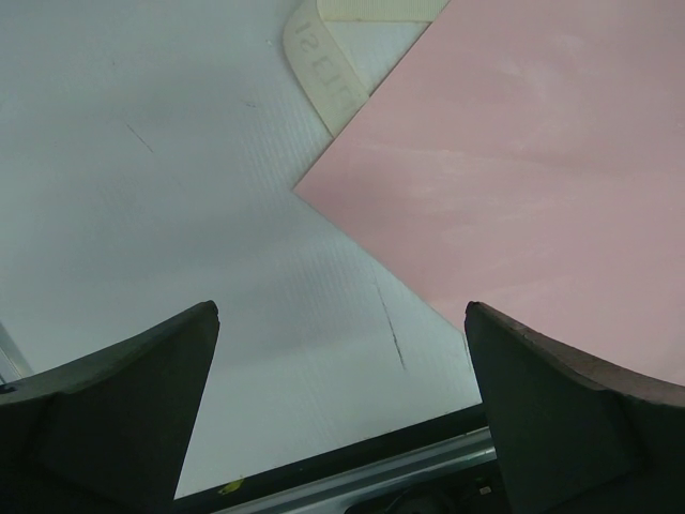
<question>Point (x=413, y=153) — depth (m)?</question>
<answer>I'd estimate 0.217m.</answer>
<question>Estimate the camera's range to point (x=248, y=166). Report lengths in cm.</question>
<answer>The camera is 21.3cm from point (x=248, y=166).</answer>
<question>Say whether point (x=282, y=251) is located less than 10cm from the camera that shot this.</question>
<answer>No</answer>
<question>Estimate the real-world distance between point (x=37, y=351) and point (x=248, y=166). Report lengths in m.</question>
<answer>My estimate is 0.162m.</answer>
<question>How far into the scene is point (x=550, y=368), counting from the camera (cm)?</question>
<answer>Approximately 8.7cm.</answer>
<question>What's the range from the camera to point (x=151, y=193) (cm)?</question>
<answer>It's 21.3cm away.</answer>
